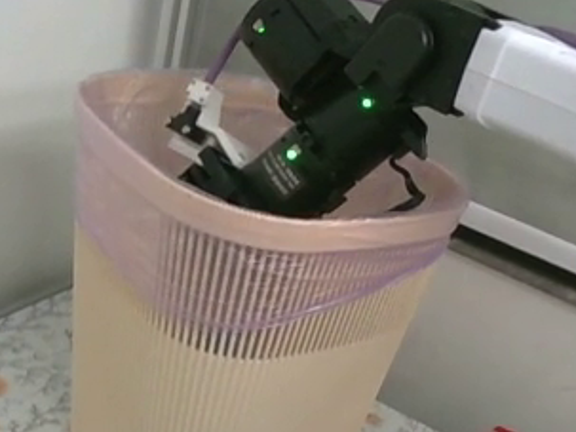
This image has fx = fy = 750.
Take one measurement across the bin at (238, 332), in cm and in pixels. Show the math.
Physical size ~ 23.5 cm
Edges: (75, 274), (379, 388)
Apparent size = sqrt((379 - 75)**2 + (388 - 274)**2) = 325 px
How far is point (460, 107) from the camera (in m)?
0.43
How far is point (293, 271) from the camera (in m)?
0.44
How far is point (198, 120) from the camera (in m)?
0.52
